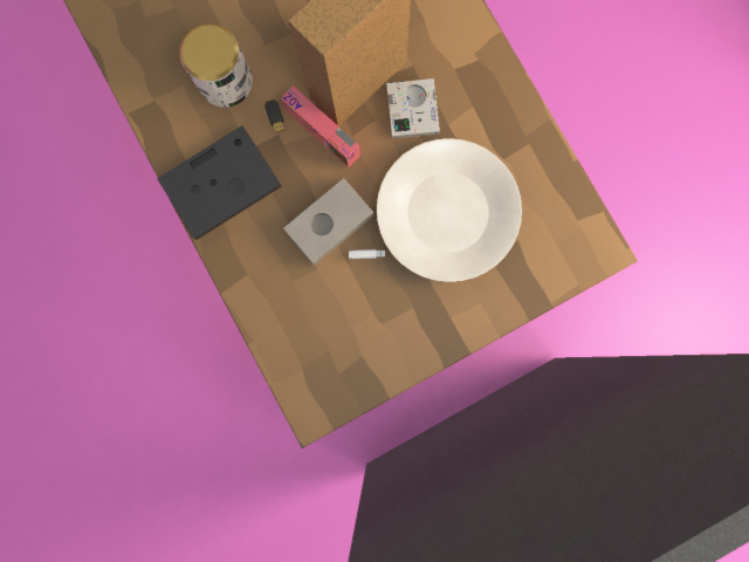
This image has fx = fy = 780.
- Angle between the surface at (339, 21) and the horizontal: 0 deg
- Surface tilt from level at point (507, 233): 28 deg
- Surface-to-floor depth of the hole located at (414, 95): 1.0 cm
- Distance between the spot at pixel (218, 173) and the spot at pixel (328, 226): 16.5 cm
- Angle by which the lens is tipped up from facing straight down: 6 deg
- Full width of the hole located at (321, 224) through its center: 3.1 cm
